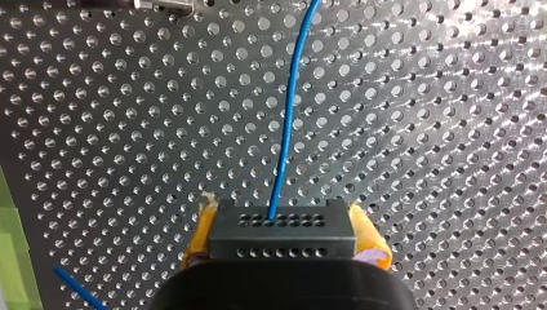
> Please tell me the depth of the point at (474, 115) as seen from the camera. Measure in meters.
About 0.310m.
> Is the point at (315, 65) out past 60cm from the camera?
No
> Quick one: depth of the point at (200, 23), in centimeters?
The depth is 30.2cm.
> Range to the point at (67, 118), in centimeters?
33.5cm from the camera.
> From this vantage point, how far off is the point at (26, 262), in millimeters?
I'd estimate 389mm.
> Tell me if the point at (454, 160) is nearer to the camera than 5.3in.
No
